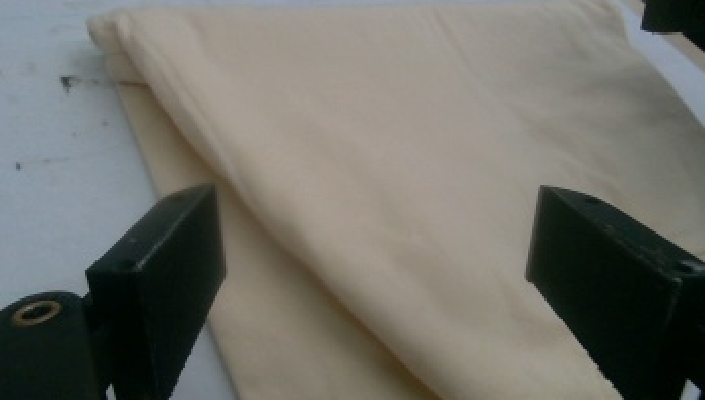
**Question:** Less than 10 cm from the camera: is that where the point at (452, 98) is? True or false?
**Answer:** False.

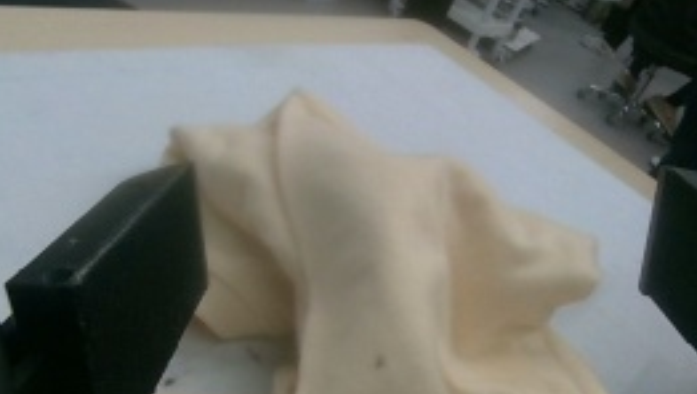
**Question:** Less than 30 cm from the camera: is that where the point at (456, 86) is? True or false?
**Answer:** False.

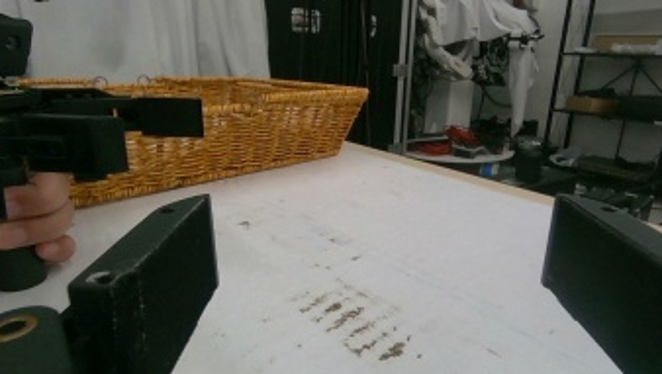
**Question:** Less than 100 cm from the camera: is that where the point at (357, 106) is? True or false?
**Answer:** True.

